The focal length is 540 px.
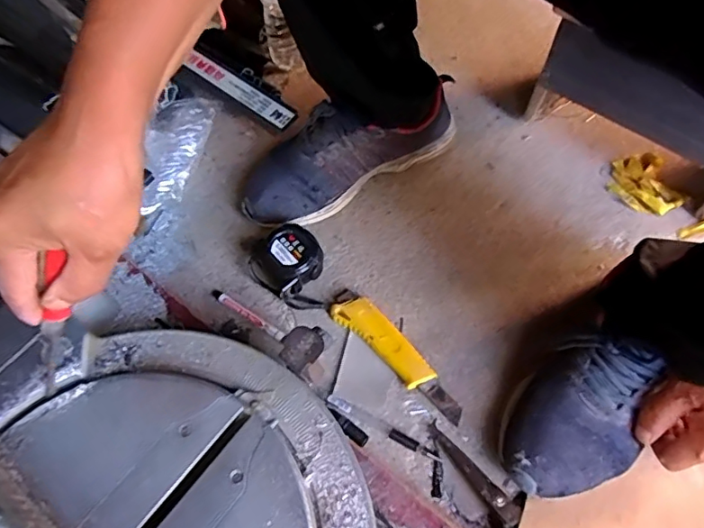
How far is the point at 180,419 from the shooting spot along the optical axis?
43.1 centimetres

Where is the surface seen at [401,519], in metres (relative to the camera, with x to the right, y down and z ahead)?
(0.043, 0.219, 0.462)

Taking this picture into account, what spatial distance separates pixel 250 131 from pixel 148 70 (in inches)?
16.68

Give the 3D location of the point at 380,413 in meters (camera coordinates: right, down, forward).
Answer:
(0.028, 0.147, 0.532)

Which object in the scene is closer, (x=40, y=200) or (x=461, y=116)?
(x=40, y=200)

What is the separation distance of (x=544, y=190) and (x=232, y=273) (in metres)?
0.39

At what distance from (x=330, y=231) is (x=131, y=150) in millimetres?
352

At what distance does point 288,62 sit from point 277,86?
4.0 centimetres

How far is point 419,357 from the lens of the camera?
1.776ft

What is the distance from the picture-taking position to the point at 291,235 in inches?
23.21

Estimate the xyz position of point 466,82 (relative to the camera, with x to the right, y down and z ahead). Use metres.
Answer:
(0.161, -0.255, 0.756)

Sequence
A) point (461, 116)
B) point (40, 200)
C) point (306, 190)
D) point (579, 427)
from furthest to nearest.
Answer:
1. point (461, 116)
2. point (306, 190)
3. point (579, 427)
4. point (40, 200)

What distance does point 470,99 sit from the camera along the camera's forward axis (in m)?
0.74

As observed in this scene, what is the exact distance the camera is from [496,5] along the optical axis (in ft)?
2.73

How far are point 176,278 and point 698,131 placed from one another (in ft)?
1.89

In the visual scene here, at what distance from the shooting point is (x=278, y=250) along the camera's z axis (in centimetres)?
58.2

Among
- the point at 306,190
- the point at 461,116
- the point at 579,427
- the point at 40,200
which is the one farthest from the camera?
the point at 461,116

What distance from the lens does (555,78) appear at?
0.62 m

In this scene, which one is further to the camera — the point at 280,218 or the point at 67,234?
the point at 280,218

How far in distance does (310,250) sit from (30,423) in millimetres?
296

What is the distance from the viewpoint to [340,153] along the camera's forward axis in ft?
1.98

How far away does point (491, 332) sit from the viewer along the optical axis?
570 millimetres

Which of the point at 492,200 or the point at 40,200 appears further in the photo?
the point at 492,200
